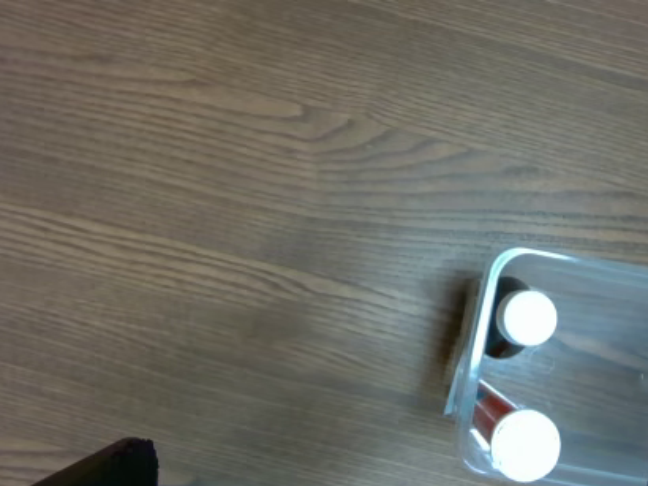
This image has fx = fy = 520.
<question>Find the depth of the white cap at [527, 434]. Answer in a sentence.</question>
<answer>The white cap at [527, 434] sits 9.7in from the camera.</answer>
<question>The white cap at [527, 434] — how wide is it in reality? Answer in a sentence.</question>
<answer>The white cap at [527, 434] has a width of 1.3in.</answer>
